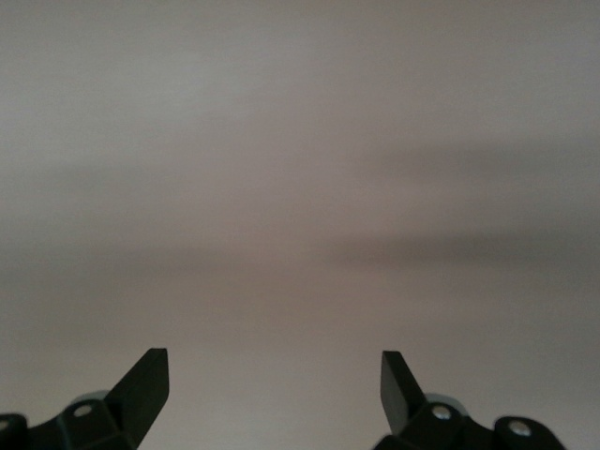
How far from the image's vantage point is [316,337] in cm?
43.3

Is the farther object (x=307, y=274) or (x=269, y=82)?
(x=307, y=274)

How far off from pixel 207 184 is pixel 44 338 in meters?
0.335

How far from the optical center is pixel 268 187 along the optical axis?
15.09 inches

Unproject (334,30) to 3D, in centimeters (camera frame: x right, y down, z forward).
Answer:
(2.9, -17.9, 33.0)

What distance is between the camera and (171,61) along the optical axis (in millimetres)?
357

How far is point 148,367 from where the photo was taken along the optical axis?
13.2cm

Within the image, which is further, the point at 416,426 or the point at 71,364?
the point at 71,364

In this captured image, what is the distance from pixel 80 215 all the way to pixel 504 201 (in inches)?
18.38

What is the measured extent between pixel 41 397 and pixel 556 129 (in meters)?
0.728

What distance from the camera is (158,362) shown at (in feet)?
0.460

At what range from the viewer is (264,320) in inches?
17.10

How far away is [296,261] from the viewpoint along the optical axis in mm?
405

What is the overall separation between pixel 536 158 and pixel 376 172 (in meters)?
0.150

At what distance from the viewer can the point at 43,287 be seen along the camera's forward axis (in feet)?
1.522

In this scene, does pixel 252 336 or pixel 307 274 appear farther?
pixel 252 336

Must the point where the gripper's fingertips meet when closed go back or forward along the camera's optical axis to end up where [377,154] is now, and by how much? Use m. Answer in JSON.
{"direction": "forward", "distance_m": 0.195}

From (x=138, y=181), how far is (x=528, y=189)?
40.6 cm

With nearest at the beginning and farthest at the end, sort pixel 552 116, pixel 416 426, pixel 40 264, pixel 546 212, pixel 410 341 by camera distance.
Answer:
1. pixel 416 426
2. pixel 552 116
3. pixel 546 212
4. pixel 410 341
5. pixel 40 264

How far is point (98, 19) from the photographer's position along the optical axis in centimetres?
35.4

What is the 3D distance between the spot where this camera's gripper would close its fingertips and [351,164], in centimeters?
24.3

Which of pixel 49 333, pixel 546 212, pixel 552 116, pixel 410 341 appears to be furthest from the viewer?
pixel 49 333

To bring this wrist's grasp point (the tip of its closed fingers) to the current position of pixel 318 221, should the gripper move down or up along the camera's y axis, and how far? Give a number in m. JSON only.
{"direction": "up", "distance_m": 0.065}

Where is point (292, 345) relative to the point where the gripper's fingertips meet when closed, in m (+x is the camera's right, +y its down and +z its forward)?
(-0.001, 0.085, 0.276)

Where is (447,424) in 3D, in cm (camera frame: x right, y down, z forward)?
(4.0, 5.4, 9.9)

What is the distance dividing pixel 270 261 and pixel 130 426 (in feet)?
0.965

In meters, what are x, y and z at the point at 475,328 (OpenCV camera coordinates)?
(0.194, 0.114, 0.403)
